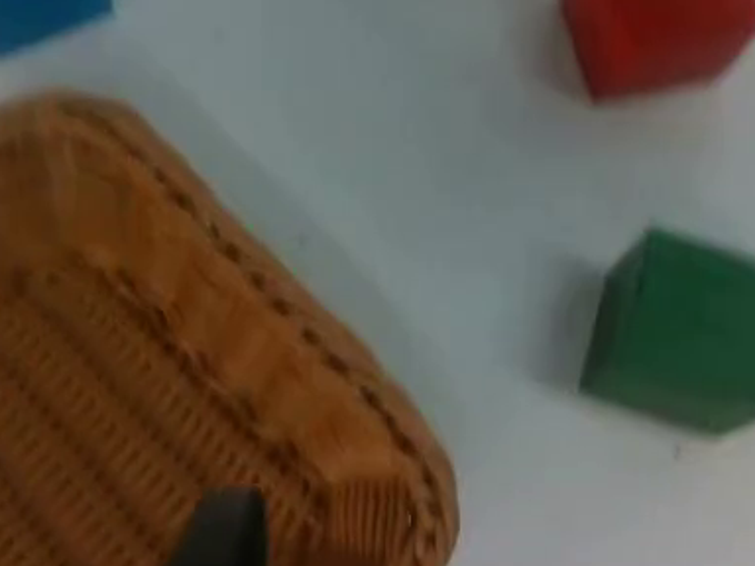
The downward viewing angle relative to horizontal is 72°.
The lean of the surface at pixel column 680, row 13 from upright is 85°.
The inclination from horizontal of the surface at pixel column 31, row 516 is 3°.
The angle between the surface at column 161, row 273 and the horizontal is 73°.
